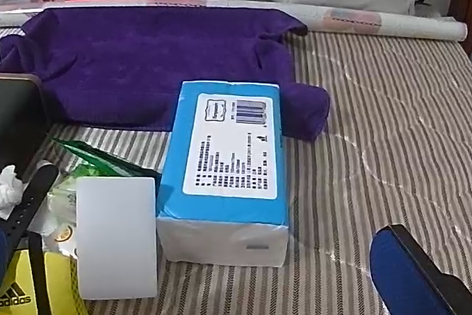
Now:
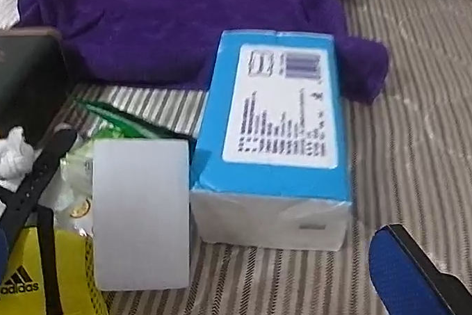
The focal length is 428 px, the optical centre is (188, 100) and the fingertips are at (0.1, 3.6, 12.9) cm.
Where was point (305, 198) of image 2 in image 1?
[250, 223]
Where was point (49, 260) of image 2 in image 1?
[39, 276]
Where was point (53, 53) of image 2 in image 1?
[34, 97]
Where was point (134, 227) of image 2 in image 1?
[111, 248]
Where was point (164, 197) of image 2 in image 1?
[136, 224]
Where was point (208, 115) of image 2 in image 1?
[171, 154]
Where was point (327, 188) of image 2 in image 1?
[269, 215]
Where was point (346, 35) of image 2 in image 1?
[292, 82]
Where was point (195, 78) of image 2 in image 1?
[159, 120]
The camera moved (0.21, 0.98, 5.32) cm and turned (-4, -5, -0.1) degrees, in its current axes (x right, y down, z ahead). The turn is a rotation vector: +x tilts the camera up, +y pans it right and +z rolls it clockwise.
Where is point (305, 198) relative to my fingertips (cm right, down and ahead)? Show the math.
Same point in image 1: (250, 223)
Lens distortion: too large to triangulate
Depth ≈ 21.1 cm
Right of the camera ≈ 6.0 cm
Down from the camera ≈ 5.0 cm
Offset = (right, down, depth) − fingertips = (6.0, 5.0, 21.1) − (0.1, 3.6, 12.9) = (5.9, 1.4, 8.2) cm
Between the fingers? no
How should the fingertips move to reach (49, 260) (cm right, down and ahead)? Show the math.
Same point in image 1: (39, 276)
Lens distortion: too large to triangulate
Depth ≈ 23.2 cm
Right of the camera ≈ -8.2 cm
Down from the camera ≈ 9.5 cm
Offset = (right, down, depth) − fingertips = (-8.2, 9.5, 23.2) − (0.1, 3.6, 12.9) = (-8.3, 5.9, 10.3) cm
Between the fingers? no
